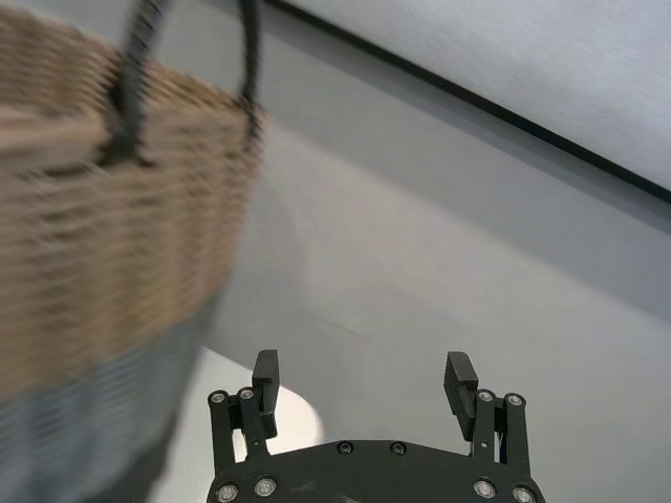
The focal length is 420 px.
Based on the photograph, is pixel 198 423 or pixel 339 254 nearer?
pixel 198 423

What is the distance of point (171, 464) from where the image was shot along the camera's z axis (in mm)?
415

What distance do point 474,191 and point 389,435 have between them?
0.441 meters

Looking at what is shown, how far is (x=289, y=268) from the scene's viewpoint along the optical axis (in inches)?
23.95

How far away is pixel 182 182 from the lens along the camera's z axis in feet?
0.720

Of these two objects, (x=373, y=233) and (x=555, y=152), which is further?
(x=373, y=233)

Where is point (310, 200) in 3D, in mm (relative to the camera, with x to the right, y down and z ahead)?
(-33, -72, 559)

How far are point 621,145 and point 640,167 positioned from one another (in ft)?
0.109

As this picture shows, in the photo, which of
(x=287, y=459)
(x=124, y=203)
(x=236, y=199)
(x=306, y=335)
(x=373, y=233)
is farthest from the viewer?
(x=306, y=335)

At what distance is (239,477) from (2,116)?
0.453ft

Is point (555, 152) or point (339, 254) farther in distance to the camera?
point (339, 254)

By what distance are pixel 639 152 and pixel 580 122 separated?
2.81 inches

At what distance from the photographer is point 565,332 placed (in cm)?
56.5

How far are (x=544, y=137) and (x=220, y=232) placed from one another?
360 millimetres

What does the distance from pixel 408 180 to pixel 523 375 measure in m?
0.339

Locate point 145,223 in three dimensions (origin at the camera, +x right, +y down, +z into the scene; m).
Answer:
(-0.094, -0.015, 0.204)

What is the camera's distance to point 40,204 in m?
0.153

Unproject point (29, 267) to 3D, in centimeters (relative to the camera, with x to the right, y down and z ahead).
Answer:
(-12.0, 0.5, 16.1)

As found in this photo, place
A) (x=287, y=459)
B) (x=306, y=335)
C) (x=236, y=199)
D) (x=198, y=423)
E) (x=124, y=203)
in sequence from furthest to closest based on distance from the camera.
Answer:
(x=306, y=335)
(x=198, y=423)
(x=236, y=199)
(x=124, y=203)
(x=287, y=459)

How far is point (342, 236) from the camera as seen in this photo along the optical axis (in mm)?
571

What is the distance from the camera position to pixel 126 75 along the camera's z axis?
6.22 inches

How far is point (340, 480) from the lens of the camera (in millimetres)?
102

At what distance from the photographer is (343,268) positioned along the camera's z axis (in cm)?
59.1
